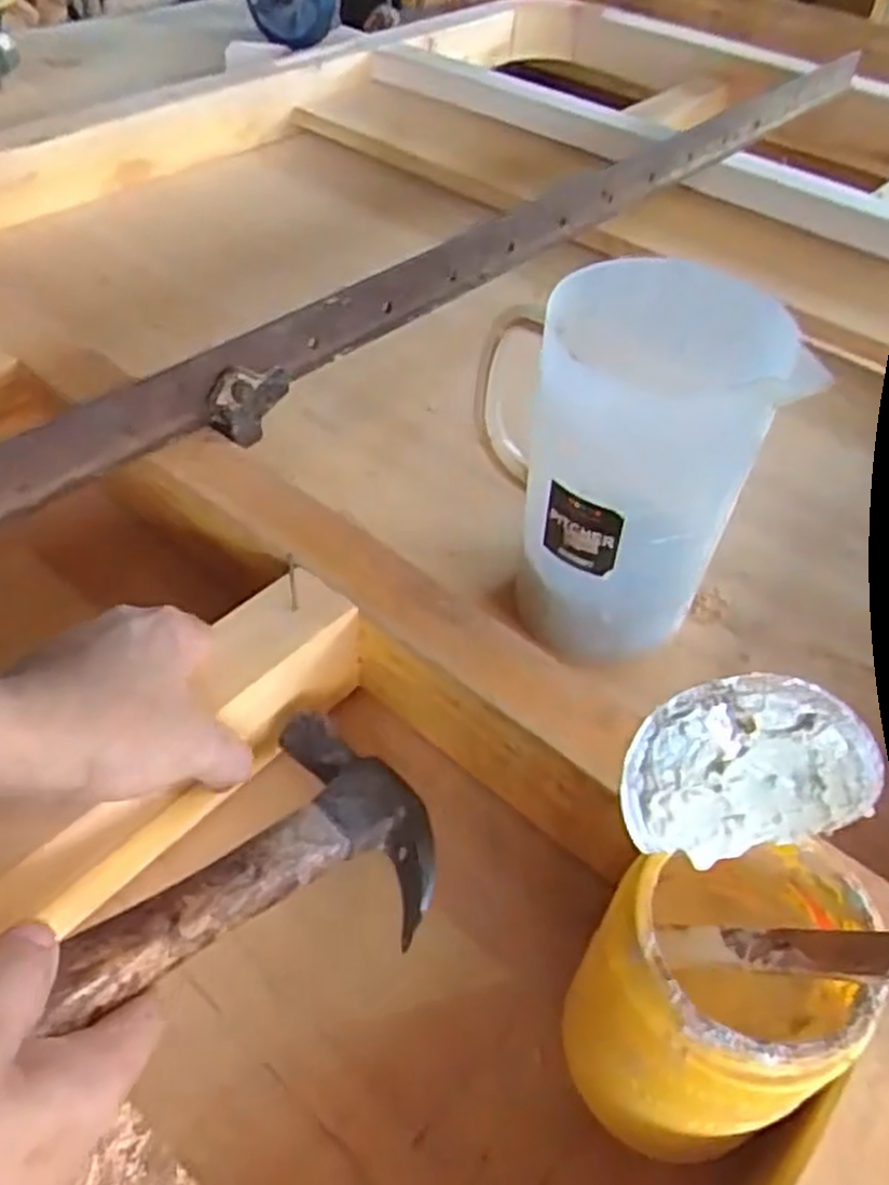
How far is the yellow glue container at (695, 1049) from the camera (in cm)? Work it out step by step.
Endpoints: (565, 1002), (885, 1002)
Real span ≈ 13.0 cm
Span in pixels = 885 − 565 = 320 px
Focal length ≈ 850 px
Depth = focal length × real span ÷ span in pixels = 850 × 13.0 ÷ 320 = 34.5 cm
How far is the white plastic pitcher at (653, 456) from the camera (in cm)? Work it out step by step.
Endpoints: (648, 256), (648, 651)
Real span ≈ 23.4 cm
Span in pixels = 651 − 256 = 395 px
Depth = focal length × real span ÷ span in pixels = 850 × 23.4 ÷ 395 = 50.4 cm
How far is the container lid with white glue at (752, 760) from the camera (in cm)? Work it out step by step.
Endpoints: (620, 771), (884, 771)
Real span ≈ 9.2 cm
Span in pixels = 884 − 620 = 264 px
Depth = focal length × real span ÷ span in pixels = 850 × 9.2 ÷ 264 = 29.6 cm
